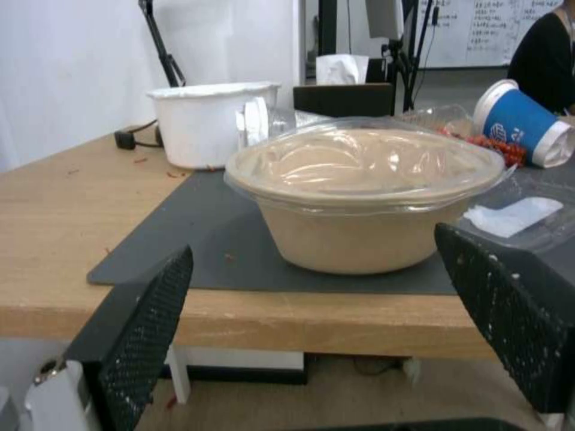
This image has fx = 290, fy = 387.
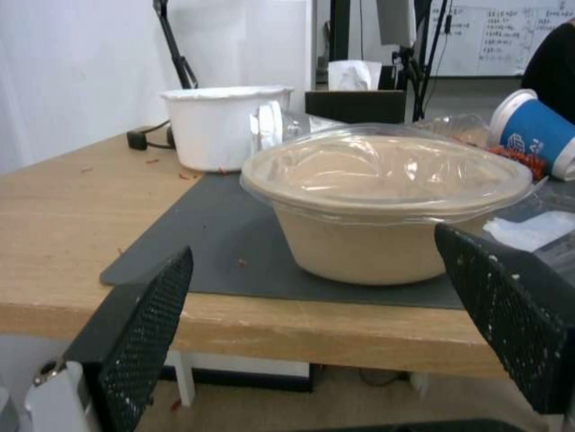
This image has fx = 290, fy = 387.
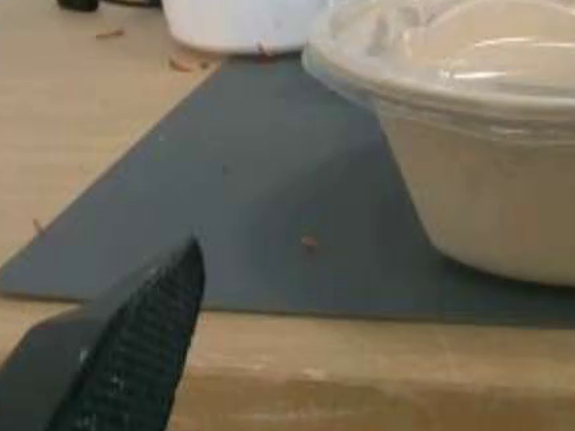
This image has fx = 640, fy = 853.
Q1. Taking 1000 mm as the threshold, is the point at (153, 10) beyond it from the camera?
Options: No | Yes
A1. No

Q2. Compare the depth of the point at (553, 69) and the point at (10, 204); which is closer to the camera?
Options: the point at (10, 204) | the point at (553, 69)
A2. the point at (553, 69)

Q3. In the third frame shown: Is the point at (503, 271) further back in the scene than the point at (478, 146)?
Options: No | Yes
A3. Yes

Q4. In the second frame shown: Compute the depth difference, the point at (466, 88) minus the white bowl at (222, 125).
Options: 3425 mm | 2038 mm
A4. 2038 mm

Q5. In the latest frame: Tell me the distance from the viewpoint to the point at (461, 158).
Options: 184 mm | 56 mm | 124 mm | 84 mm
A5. 184 mm

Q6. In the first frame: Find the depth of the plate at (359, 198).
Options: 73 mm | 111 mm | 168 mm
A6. 168 mm

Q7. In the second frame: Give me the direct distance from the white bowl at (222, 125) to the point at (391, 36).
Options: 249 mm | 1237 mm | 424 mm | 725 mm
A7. 1237 mm

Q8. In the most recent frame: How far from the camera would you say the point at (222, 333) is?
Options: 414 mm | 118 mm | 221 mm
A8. 221 mm

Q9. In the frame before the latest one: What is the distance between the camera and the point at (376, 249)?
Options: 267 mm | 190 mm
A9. 190 mm

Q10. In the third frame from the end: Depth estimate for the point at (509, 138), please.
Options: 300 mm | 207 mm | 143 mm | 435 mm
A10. 435 mm

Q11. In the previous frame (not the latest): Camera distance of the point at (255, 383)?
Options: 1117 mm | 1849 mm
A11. 1117 mm

